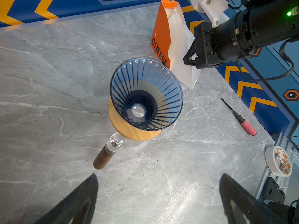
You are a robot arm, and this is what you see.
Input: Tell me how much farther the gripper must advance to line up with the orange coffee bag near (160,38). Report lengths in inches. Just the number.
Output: 14.2
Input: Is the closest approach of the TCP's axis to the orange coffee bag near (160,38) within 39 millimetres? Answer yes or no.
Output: no
